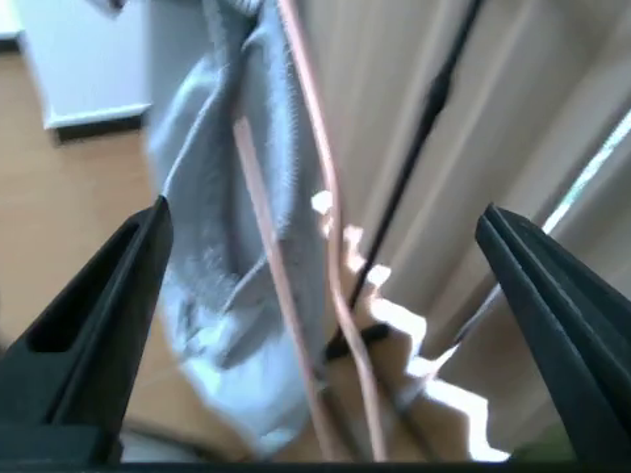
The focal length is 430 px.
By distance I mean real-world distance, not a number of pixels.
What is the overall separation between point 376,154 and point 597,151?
0.551 metres

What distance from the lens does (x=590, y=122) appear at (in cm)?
66.4

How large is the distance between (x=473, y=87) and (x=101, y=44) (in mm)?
1358

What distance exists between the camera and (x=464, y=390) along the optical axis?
1144 millimetres

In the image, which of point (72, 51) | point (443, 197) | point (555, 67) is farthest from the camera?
point (72, 51)

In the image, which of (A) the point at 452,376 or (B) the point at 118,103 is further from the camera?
(B) the point at 118,103

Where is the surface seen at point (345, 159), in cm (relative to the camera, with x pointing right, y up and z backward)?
(8.6, 22.4, -125.6)

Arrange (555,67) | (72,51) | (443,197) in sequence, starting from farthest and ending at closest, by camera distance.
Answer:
1. (72,51)
2. (443,197)
3. (555,67)

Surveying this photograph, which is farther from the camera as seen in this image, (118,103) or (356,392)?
(118,103)

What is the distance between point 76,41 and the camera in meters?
1.461

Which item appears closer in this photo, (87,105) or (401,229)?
(401,229)

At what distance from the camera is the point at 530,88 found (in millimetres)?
694

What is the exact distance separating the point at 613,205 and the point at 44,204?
1583 mm

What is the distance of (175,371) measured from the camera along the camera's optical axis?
1099 mm

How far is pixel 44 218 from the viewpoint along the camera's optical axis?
1383 millimetres

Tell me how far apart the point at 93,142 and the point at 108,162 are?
139mm

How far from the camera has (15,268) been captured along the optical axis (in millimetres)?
1257

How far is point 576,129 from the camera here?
68.3 cm

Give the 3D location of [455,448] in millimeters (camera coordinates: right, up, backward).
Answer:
(341, -518, -1049)

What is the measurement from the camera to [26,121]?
167.3 cm

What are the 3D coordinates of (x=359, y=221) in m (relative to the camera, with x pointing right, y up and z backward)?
(0.138, 0.047, -1.348)

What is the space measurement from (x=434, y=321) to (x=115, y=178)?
119.5 cm

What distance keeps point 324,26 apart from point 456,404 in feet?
3.353
